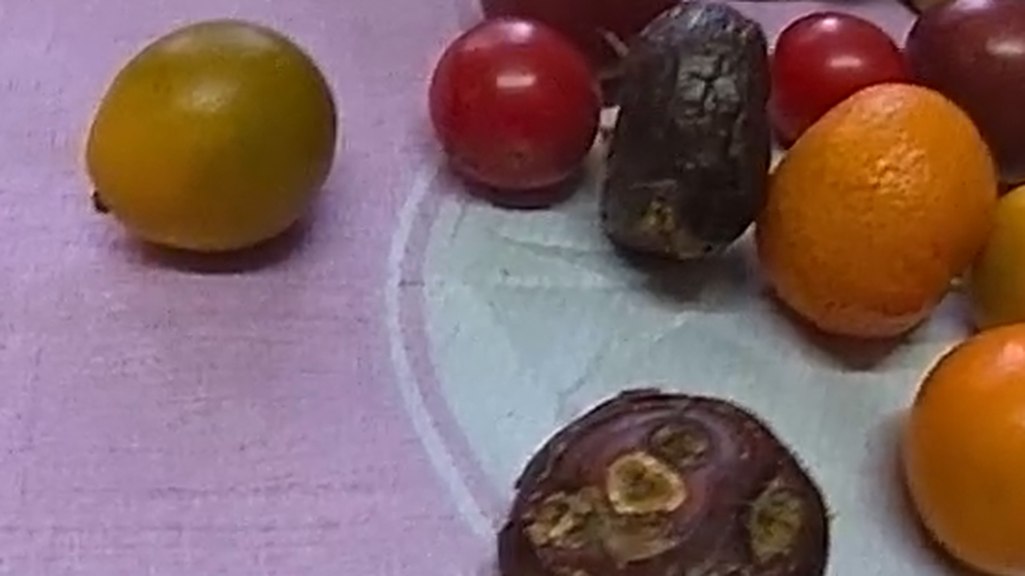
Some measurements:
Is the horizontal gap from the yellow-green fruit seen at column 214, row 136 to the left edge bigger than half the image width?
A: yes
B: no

B

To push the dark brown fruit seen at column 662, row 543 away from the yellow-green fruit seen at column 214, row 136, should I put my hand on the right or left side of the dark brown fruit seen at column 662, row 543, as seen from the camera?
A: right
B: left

B

